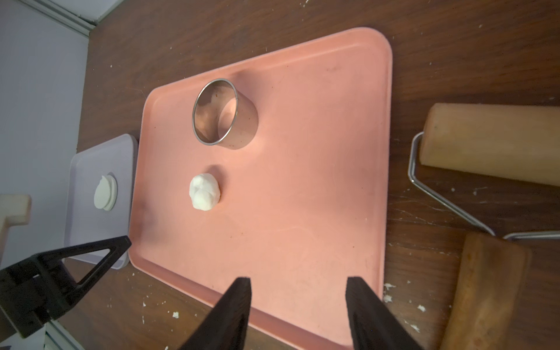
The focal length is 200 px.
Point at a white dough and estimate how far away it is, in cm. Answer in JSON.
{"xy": [203, 188], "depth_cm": 24.2}
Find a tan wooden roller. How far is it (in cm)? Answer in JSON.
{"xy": [494, 140], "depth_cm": 12.0}
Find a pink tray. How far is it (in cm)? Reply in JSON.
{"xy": [292, 230], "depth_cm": 20.4}
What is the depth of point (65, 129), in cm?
52.3
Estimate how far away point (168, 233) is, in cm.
29.8
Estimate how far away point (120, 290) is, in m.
0.35
